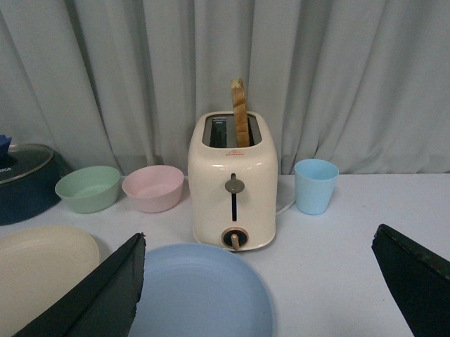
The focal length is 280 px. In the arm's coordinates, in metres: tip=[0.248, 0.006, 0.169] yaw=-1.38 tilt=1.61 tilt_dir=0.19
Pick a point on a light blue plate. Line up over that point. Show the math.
Light blue plate: at (196, 295)
Spot straight below the gripper: below the image
Gap right in the image ≈ -0.054 m
Gap up in the image ≈ 0.176 m
Image right, in the arm's axes = (cos(yaw), sin(yaw)) = (cos(-1.38), sin(-1.38)) = (0.190, -0.982)
Image up, in the arm's axes = (-sin(yaw), cos(yaw)) = (0.982, 0.190)
Move = gap right * image right + gap up * image up = -0.054 * (0.190, -0.982) + 0.176 * (0.982, 0.190) = (0.163, 0.086) m
New position = tip + move = (0.248, 0.006) + (0.163, 0.086) = (0.411, 0.092) m
Distance to move = sqrt(0.163^2 + 0.086^2) = 0.184 m
Lined up already (within 0.02 m)? 0.184 >= 0.02, so no
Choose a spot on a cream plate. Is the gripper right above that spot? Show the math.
Cream plate: at (43, 269)
Spot straight below the gripper: below the image
Gap right in the image ≈ -0.287 m
Gap up in the image ≈ 0.221 m
Image right, in the arm's axes = (cos(yaw), sin(yaw)) = (cos(-1.38), sin(-1.38)) = (0.190, -0.982)
Image up, in the arm's axes = (-sin(yaw), cos(yaw)) = (0.982, 0.190)
Move = gap right * image right + gap up * image up = -0.287 * (0.190, -0.982) + 0.221 * (0.982, 0.190) = (0.162, 0.324) m
New position = tip + move = (0.248, 0.006) + (0.162, 0.324) = (0.410, 0.330) m
Distance to move = sqrt(0.162^2 + 0.324^2) = 0.362 m
Lined up (within 0.02 m)? 0.362 >= 0.02, so no
